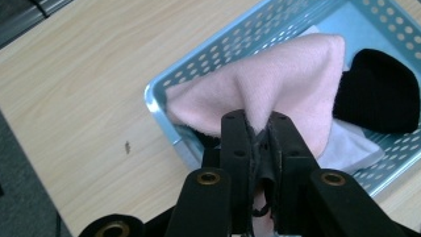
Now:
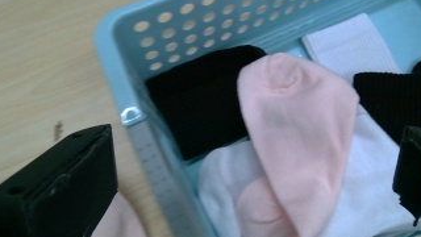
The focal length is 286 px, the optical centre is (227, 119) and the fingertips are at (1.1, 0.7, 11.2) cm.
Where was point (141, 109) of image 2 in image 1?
[178, 134]
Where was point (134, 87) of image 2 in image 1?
[172, 123]
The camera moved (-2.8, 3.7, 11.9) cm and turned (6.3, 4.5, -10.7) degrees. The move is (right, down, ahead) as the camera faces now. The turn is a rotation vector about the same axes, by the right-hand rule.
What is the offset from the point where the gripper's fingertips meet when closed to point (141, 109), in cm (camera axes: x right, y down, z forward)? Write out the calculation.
Same point in image 1: (178, 134)
Lens distortion: small
Without the rotation = (178, 134) rotated by (-6.3, -4.5, 10.7) degrees = (149, 154)
Shift in y = 154 − 109 = 45 px
Pixels from centre = 154 − 119 = 35 px
Depth = (focal length × move down − pixels from centre × move ahead) / shift = (286 × 3.7 − 35 × 11.9) / 45 = (1058.2 − 416.5) / 45 = 641.7 / 45 = 14.3 cm
Right of the camera = (x − centre x) × depth / focal length = (141 − 227) × 14.3 / 286 = -4.3 cm
Down from the camera = (y − centre y) × depth / focal length = (109 − 119) × 14.3 / 286 = -0.5 cm
From the fingertips = (right, down, depth) − fingertips = (-4.3, -0.5, 14.3) − (1.1, 0.7, 11.2) = (-5.4, -1.2, 3.1) cm
Would closing now pinch that exact spot? no
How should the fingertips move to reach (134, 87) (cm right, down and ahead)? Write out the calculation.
Same point in image 1: (172, 123)
Lens distortion: small
Without the rotation = (172, 123) rotated by (-6.3, -4.5, 10.7) degrees = (145, 142)
Shift in y = 142 − 87 = 55 px
Pixels from centre = 142 − 119 = 23 px
Depth = (focal length × move down − pixels from centre × move ahead) / shift = (286 × 3.7 − 23 × 11.9) / 55 = (1058.2 − 273.7) / 55 = 784.5 / 55 = 14.3 cm
Right of the camera = (x − centre x) × depth / focal length = (134 − 227) × 14.3 / 286 = -4.7 cm
Down from the camera = (y − centre y) × depth / focal length = (87 − 119) × 14.3 / 286 = -1.6 cm
From the fingertips = (right, down, depth) − fingertips = (-4.7, -1.6, 14.3) − (1.1, 0.7, 11.2) = (-5.8, -2.3, 3.1) cm
Would closing now pinch that exact spot? no
